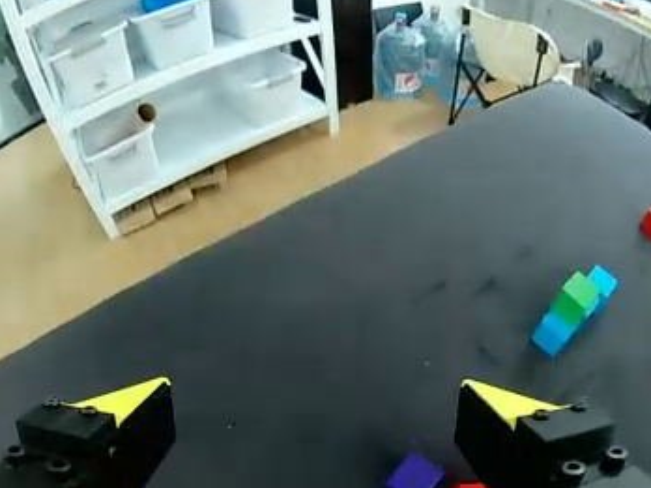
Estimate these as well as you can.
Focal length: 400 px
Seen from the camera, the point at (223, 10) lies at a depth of 127 cm.
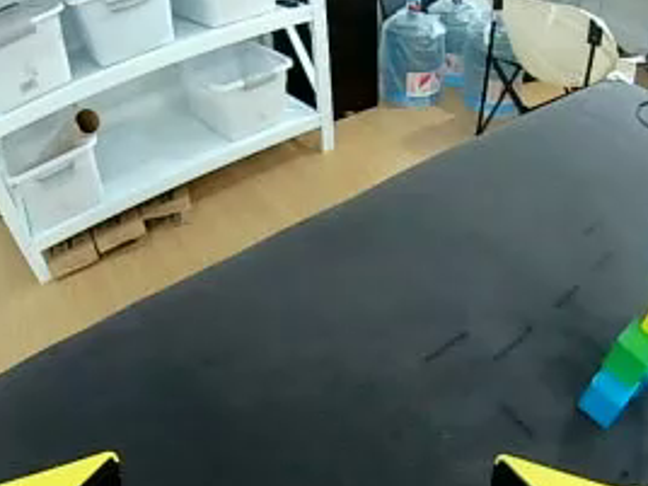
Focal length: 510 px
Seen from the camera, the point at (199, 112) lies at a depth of 175 cm.
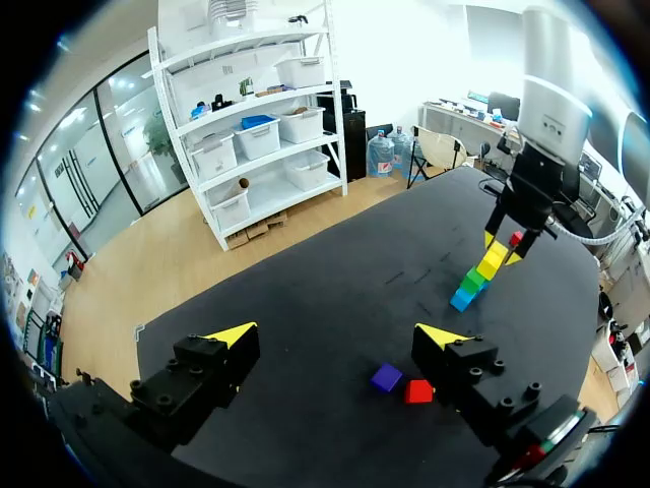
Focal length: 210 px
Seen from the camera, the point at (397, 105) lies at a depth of 205 cm.
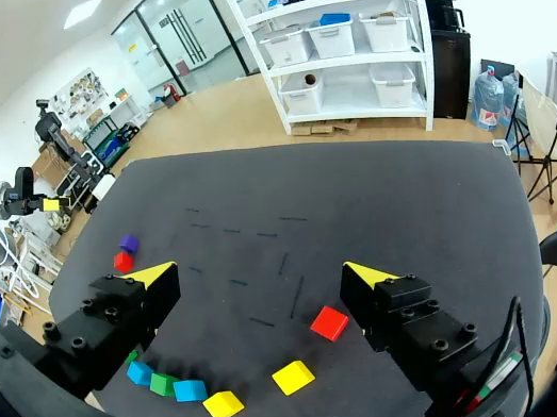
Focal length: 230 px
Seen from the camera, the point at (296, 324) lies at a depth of 25 cm.
